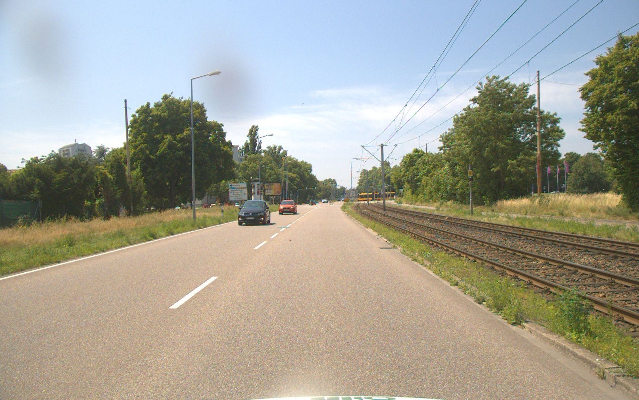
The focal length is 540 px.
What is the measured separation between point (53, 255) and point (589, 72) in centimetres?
2924

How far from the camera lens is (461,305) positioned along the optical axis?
784cm

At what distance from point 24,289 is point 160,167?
199 feet

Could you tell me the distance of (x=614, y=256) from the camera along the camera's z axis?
1328cm

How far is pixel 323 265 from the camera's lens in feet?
41.7

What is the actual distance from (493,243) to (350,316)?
40.0ft

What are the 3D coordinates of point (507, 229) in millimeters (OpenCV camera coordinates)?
(8554, 1442, 25162)

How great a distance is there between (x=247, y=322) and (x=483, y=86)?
52106mm

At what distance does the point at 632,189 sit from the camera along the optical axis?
101 ft

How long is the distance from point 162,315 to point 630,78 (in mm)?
29527

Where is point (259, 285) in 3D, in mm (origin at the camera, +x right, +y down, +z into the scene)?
(-1181, 1522, 9650)

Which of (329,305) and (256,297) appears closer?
(329,305)

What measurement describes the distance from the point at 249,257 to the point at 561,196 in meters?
39.6

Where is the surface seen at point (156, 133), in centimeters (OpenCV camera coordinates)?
(-2173, -778, 6947)

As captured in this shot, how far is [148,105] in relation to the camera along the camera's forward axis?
70119 mm

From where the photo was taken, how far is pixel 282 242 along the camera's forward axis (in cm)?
1950

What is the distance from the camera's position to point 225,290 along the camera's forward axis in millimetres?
9209

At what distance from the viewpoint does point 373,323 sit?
6.70m

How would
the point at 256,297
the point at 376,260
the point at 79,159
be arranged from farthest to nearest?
the point at 79,159 > the point at 376,260 > the point at 256,297

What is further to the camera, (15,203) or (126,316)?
(15,203)

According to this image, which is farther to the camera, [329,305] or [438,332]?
[329,305]

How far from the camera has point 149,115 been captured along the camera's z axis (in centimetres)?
7108

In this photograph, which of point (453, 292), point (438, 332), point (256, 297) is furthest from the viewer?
point (453, 292)
